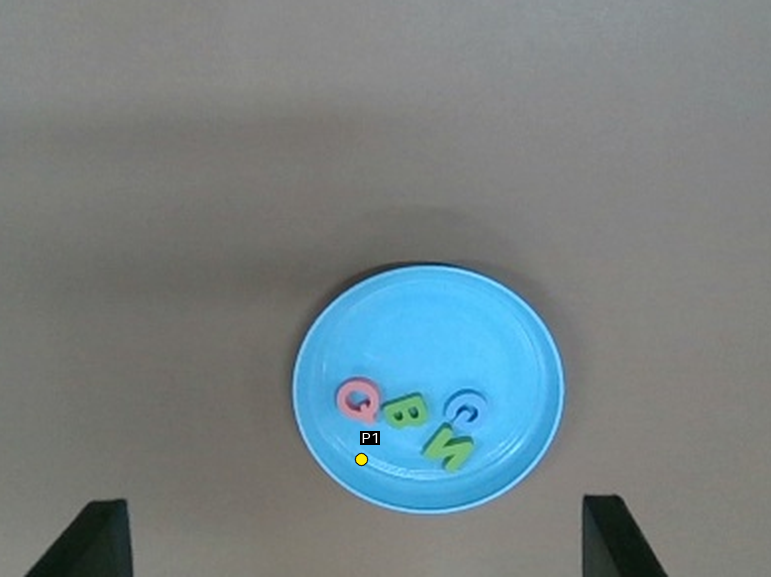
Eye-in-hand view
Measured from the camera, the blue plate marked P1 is fifty-nine centimetres away.
